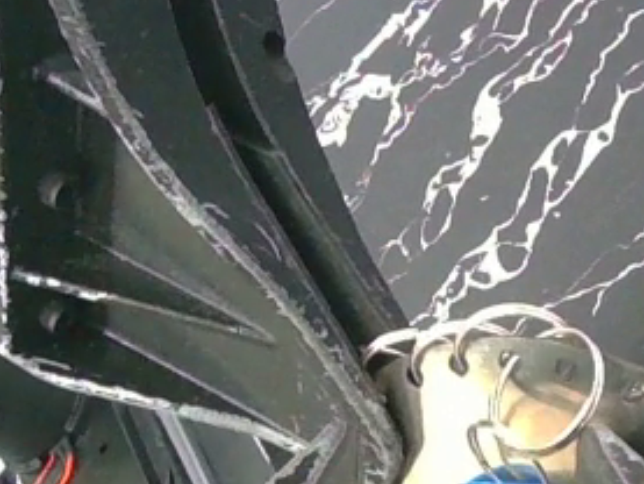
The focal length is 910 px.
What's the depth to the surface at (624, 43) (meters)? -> 0.380 meters
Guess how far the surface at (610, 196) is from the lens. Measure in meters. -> 0.347 meters
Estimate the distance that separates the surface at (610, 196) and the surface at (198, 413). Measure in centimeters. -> 22.0 centimeters
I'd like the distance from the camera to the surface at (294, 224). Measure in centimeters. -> 17.3 centimeters
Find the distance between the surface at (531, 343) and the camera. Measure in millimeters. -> 148 millimeters
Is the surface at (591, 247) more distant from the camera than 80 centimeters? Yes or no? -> no
